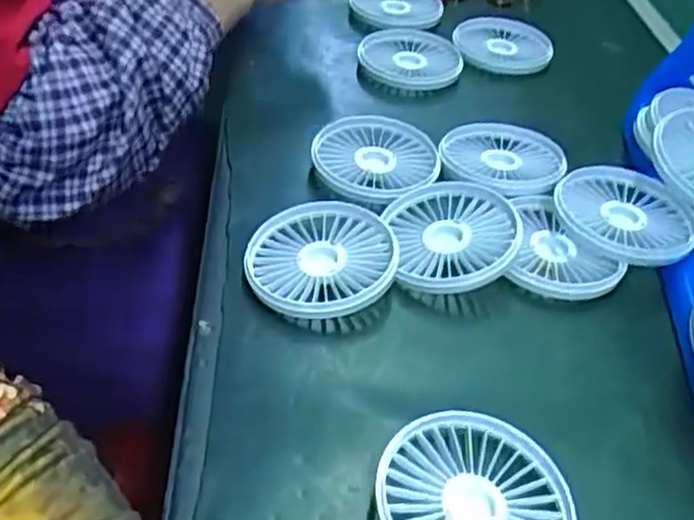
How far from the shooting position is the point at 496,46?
705 millimetres

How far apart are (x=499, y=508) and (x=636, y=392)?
113mm

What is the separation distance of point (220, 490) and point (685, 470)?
22.3 cm

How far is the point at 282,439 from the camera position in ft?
1.16

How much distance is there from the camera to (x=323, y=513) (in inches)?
12.83

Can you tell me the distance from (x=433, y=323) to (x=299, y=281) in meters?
0.08

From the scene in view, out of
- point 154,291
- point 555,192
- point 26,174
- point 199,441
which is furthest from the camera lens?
point 154,291

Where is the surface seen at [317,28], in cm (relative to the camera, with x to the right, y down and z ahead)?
(-2.8, -22.2, 70.4)

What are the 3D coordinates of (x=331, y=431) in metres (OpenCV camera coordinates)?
(-0.008, 0.084, 0.361)

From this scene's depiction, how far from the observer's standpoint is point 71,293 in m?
0.62

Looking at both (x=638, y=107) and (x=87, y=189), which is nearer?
(x=87, y=189)

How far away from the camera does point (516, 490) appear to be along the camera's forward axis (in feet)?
1.11

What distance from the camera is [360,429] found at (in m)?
0.36

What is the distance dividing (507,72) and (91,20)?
37.6 centimetres

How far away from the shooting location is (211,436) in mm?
352

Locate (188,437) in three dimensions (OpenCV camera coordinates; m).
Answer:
(-0.076, 0.086, 0.354)

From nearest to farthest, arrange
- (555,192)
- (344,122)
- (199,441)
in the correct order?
(199,441) < (555,192) < (344,122)

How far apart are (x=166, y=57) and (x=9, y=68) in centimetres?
11.6

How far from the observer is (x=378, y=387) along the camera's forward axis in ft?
1.25

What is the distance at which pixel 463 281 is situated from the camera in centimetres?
42.8

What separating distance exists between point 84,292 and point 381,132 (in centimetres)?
28.2

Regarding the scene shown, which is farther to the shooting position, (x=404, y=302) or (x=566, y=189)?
(x=566, y=189)
